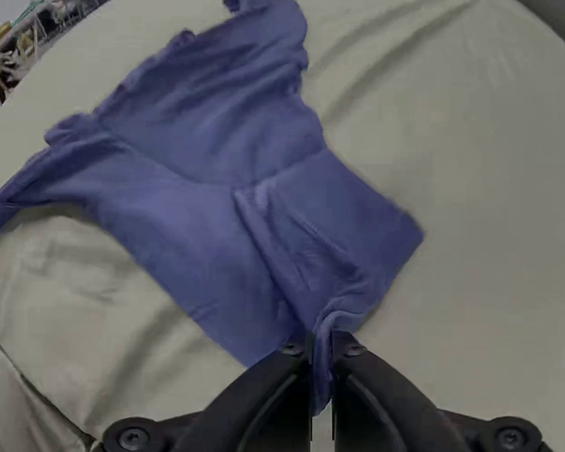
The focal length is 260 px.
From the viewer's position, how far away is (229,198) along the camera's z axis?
138 millimetres

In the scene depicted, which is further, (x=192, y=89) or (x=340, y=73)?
(x=340, y=73)

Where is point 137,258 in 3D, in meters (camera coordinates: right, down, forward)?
(-0.084, 0.019, 0.135)

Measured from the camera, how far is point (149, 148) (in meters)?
0.152

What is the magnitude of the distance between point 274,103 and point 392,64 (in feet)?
0.547

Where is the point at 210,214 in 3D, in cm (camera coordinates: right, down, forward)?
(-3.8, -0.6, 13.4)

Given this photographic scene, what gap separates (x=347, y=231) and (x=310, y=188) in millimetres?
30

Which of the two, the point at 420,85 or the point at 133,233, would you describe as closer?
the point at 133,233

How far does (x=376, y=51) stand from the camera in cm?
23.4

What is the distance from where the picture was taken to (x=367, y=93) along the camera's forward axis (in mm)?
205

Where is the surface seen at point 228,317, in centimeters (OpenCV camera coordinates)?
(-2.7, 4.5, 12.1)

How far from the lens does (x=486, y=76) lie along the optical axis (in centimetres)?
20.7

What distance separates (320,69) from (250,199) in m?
0.157

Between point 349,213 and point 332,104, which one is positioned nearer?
point 349,213

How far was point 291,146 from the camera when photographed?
5.54 inches

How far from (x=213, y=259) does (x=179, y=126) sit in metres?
0.090

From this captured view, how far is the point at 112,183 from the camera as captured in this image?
145 millimetres

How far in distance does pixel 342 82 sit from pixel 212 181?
15.7cm

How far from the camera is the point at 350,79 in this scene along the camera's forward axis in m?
0.212

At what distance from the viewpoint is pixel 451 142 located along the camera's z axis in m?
0.174

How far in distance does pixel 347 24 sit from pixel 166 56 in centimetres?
24.3
